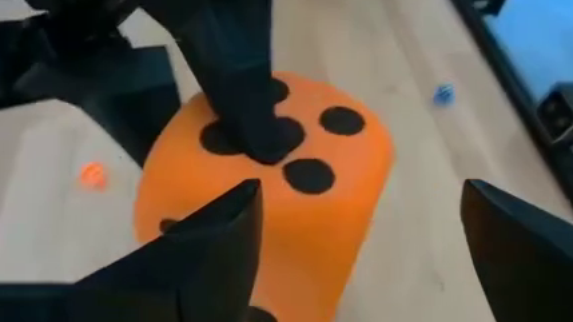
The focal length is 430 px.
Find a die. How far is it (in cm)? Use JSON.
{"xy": [323, 185], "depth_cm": 14.1}
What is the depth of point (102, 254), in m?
0.31
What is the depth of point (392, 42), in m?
0.51
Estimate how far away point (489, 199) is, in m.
0.09
